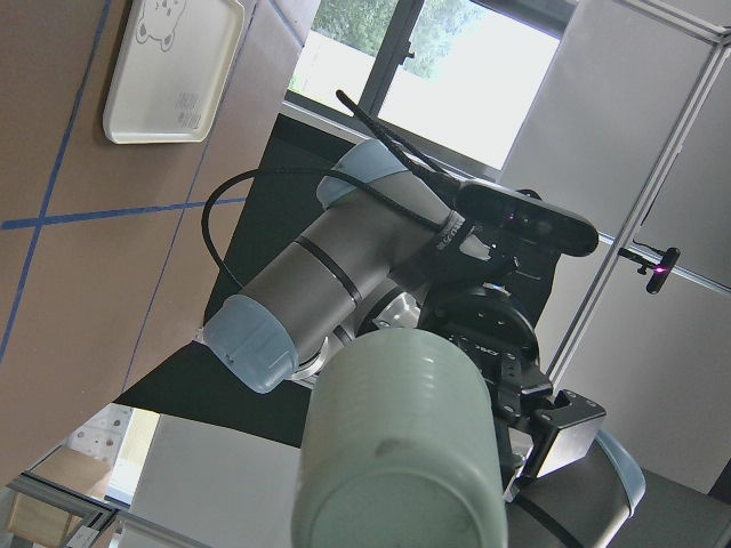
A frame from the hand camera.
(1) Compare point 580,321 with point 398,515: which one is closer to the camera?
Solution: point 398,515
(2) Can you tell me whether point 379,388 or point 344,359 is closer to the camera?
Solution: point 379,388
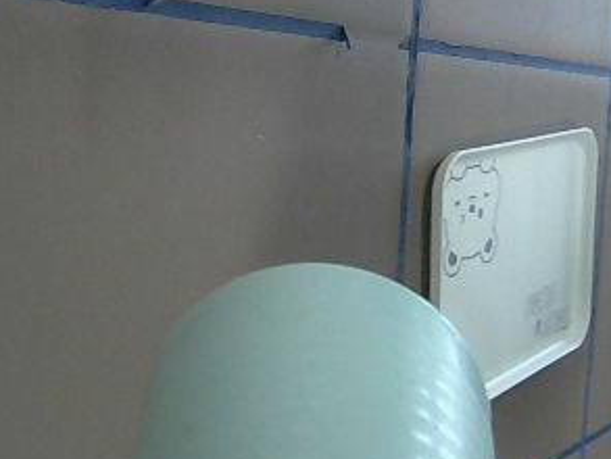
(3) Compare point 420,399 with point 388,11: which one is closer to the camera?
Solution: point 420,399
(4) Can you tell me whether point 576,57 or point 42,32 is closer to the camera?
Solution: point 42,32
